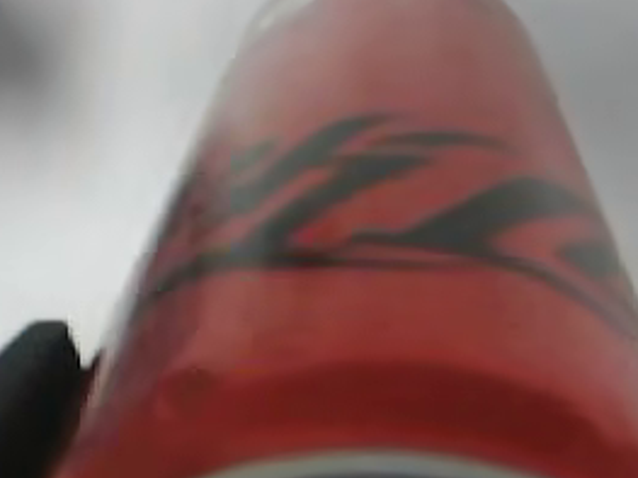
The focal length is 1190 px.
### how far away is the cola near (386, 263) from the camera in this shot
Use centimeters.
The depth is 9.4 cm.

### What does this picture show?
A blurry close-up of a red can with dark lettering, with a pale background behind it and a dark object at the lower left edge.

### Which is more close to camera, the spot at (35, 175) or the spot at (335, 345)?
The spot at (335, 345) sits closer.

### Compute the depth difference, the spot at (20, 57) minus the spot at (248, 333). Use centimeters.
It's 16.7 cm farther away.

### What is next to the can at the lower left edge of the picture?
A dark object, probably a gripper finger

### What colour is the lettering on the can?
Black or dark grey

